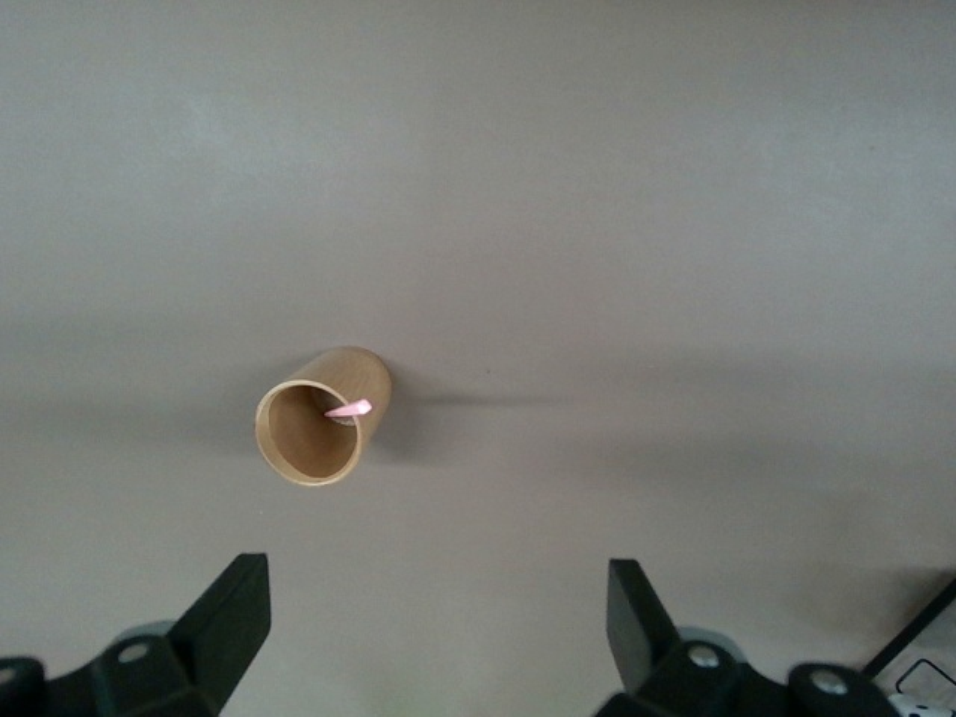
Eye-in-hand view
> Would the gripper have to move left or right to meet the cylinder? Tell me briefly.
Left.
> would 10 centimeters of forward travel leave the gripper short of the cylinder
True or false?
True.
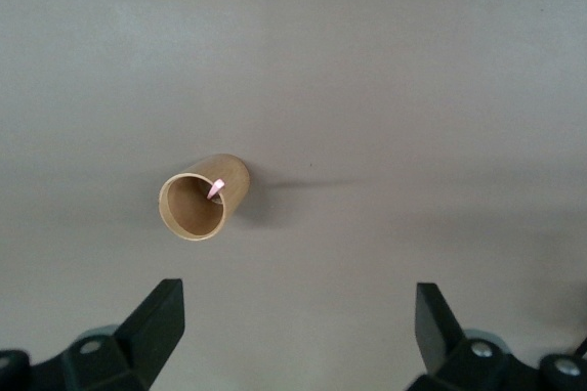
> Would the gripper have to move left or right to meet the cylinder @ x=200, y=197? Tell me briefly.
Left.
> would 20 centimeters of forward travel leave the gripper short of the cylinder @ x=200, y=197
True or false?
True.
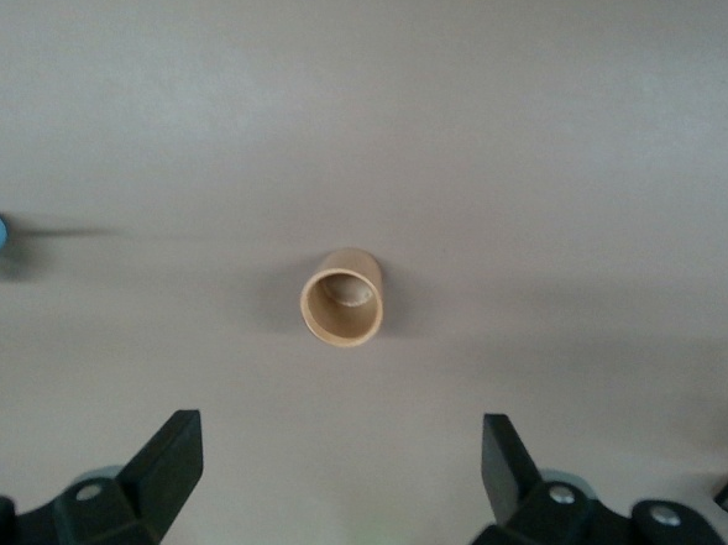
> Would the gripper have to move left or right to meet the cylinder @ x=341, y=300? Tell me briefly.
Left.
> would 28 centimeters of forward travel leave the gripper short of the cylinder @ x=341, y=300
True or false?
True.
